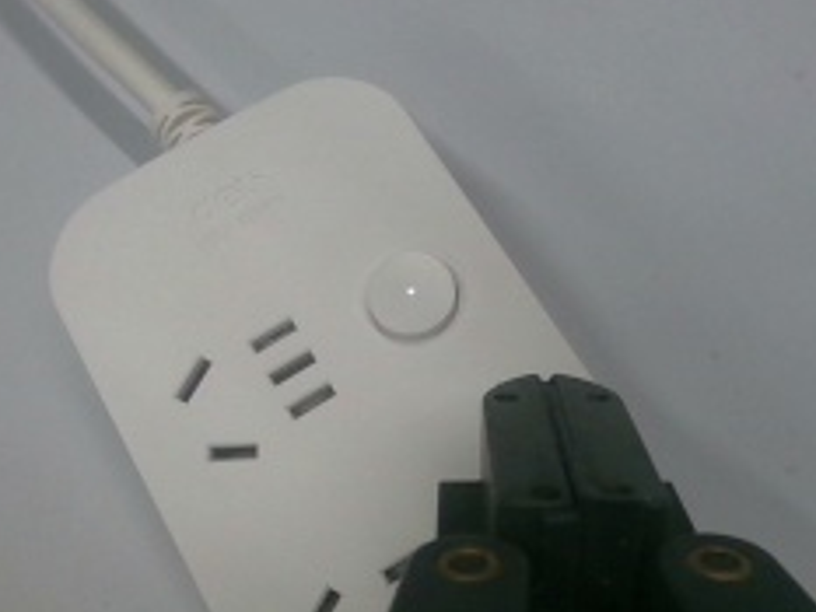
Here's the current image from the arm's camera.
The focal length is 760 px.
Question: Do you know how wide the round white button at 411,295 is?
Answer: 14 millimetres

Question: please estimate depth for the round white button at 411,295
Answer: 120 millimetres

